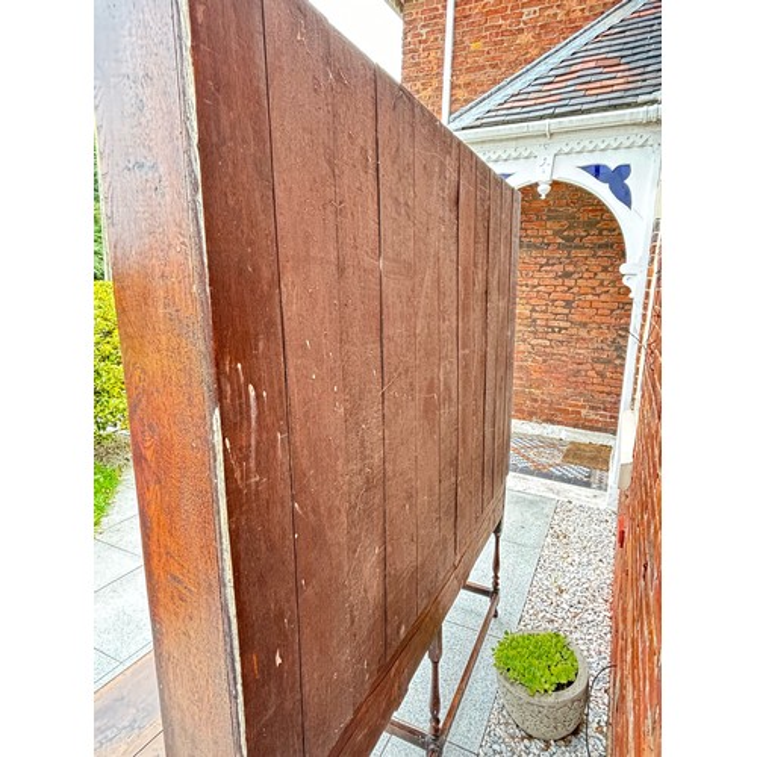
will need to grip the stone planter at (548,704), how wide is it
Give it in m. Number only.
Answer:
0.37
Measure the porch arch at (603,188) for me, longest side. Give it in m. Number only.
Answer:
2.35
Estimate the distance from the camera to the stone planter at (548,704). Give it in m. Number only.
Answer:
2.12
